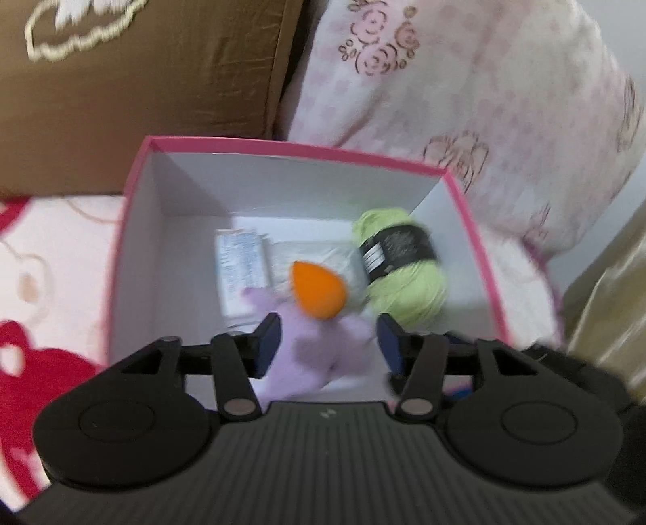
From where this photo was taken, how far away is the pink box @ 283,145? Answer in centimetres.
Around 23.7 centimeters
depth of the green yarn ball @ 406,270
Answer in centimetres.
Around 26.1 centimeters
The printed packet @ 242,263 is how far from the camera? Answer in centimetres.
Around 26.8 centimeters
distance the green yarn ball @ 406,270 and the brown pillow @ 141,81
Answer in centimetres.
Around 28.4 centimeters
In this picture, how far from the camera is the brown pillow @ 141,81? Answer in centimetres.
Around 18.6 centimeters
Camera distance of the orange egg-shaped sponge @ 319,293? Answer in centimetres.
Around 23.5 centimeters
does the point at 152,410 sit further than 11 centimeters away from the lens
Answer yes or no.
No
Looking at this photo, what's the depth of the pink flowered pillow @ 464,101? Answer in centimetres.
Around 26.7 centimeters
